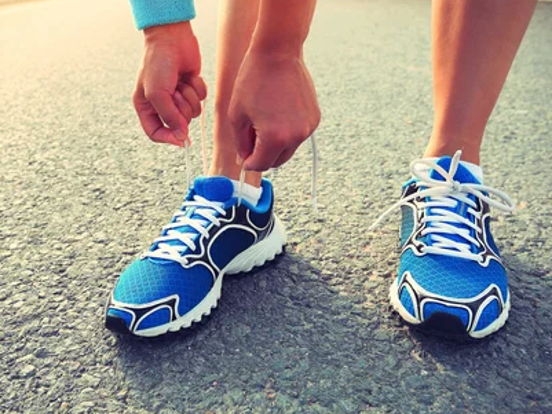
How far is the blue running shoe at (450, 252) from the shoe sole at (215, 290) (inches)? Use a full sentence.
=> The real-world distance between the blue running shoe at (450, 252) and the shoe sole at (215, 290) is approximately 8.0 in.
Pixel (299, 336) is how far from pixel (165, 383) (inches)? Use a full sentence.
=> The actual distance between pixel (165, 383) and pixel (299, 336) is close to 4.5 in.
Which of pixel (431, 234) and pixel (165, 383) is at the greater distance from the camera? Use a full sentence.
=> Between pixel (431, 234) and pixel (165, 383), the more distant from the lens is pixel (431, 234).
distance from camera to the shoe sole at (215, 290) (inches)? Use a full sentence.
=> From where the picture was taken, the shoe sole at (215, 290) is about 19.7 in away.
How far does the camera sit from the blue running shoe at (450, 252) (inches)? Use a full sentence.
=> The camera's distance to the blue running shoe at (450, 252) comes out to 19.0 in.
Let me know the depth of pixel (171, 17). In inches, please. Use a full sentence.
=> In this image, the depth of pixel (171, 17) is roughly 20.4 in.
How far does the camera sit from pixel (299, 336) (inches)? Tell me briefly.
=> Along the camera's viewing axis, pixel (299, 336) is 18.1 in out.
